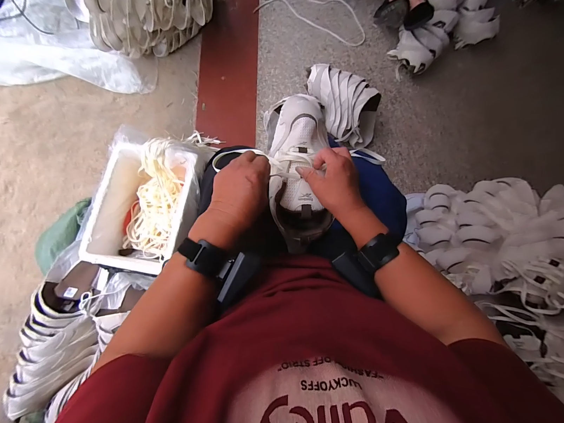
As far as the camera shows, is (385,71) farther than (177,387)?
Yes

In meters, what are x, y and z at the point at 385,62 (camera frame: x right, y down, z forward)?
(0.431, -0.620, 1.010)

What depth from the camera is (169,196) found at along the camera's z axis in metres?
0.726

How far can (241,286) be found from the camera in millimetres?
310

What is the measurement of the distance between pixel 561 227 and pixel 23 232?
1485 millimetres

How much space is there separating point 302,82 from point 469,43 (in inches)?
29.36

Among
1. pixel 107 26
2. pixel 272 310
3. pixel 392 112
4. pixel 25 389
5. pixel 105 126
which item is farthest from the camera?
pixel 392 112

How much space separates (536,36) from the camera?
121.2 centimetres

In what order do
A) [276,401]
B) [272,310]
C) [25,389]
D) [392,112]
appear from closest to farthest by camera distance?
[276,401]
[272,310]
[25,389]
[392,112]

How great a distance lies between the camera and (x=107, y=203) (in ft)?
2.227

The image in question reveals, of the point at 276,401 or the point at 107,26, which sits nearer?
the point at 276,401

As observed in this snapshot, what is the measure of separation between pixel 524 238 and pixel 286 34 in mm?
1026

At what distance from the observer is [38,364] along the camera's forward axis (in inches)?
25.10

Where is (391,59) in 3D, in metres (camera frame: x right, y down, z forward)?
(0.455, -0.631, 1.010)

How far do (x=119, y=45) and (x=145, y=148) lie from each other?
0.381 meters

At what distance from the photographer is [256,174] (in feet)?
1.057

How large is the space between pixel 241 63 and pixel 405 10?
2.023ft

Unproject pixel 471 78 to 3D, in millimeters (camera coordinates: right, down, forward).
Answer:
(820, -576, 1052)

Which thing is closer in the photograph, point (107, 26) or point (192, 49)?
point (107, 26)

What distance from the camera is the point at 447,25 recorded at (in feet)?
3.049

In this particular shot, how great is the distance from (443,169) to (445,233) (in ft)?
1.039

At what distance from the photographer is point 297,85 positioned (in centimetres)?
94.0

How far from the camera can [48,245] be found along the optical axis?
0.742 metres
